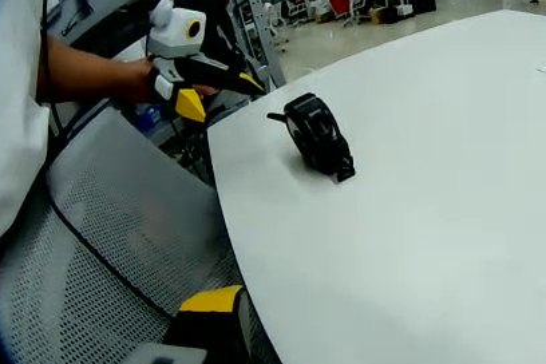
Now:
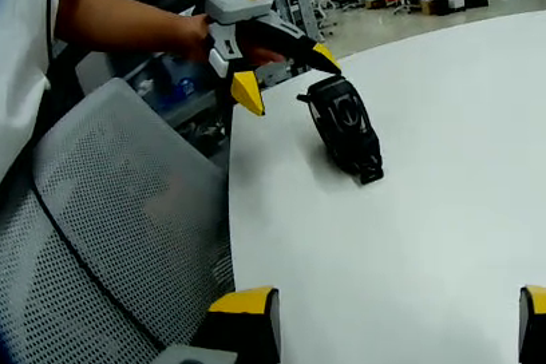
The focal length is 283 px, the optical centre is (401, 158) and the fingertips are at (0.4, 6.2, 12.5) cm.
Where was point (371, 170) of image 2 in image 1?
[345, 169]
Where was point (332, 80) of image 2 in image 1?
[305, 98]
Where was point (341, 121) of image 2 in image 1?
[317, 131]
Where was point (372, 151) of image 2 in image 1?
[344, 154]
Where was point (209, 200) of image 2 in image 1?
[203, 212]
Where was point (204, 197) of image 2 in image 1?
[198, 210]
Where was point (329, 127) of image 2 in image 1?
[307, 138]
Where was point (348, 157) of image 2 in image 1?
[325, 161]
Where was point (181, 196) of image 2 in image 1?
[181, 208]
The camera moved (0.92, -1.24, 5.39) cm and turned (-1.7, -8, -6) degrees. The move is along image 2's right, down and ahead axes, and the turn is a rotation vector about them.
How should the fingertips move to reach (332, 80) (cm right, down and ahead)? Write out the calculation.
In image 1: (305, 98)
Lens distortion: too large to triangulate
Depth: about 26.7 cm
Right of the camera: about -6.8 cm
Down from the camera: about -7.7 cm
Offset = (right, down, depth) - fingertips = (-6.8, -7.7, 26.7) - (0.4, 6.2, 12.5) = (-7.2, -13.9, 14.2) cm
Between the fingers? no
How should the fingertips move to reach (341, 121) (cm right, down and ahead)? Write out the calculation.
In image 1: (317, 131)
Lens distortion: too large to triangulate
Depth: about 25.6 cm
Right of the camera: about -5.5 cm
Down from the camera: about -3.5 cm
Offset = (right, down, depth) - fingertips = (-5.5, -3.5, 25.6) - (0.4, 6.2, 12.5) = (-5.9, -9.7, 13.1) cm
Between the fingers? no
